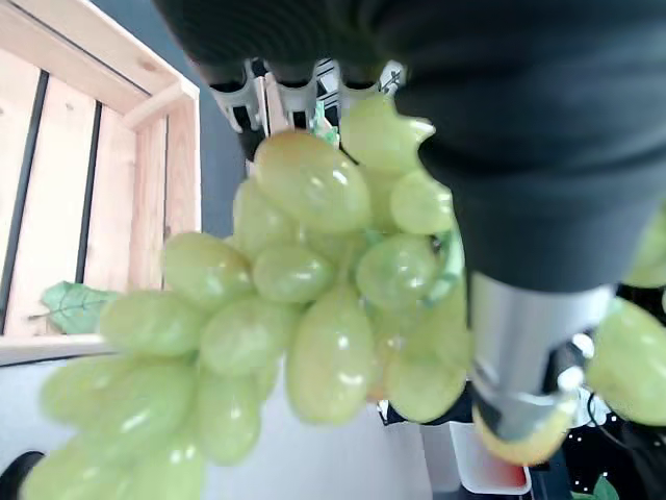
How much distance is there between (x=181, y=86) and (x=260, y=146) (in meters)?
0.410

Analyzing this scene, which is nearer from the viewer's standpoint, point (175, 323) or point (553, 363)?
point (553, 363)

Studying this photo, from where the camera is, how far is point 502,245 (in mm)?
57

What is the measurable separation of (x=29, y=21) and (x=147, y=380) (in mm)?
447

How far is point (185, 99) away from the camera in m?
0.428

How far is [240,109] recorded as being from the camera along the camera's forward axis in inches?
4.84

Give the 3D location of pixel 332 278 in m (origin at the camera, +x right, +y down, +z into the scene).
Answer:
(-0.003, 0.003, 0.107)

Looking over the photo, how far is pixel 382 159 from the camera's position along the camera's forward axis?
117mm

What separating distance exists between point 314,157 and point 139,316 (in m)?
0.073

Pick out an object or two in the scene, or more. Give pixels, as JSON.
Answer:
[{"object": "grapes", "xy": [302, 311]}]

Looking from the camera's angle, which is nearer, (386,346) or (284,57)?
(284,57)

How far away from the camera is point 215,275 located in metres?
0.104

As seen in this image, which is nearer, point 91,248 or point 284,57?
point 284,57

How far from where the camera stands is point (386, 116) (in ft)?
0.375

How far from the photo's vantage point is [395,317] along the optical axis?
109 mm

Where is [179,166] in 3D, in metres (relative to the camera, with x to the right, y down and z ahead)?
(-0.204, -0.131, 0.416)

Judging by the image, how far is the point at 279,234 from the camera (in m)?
0.109

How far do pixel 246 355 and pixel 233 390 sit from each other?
1.4cm
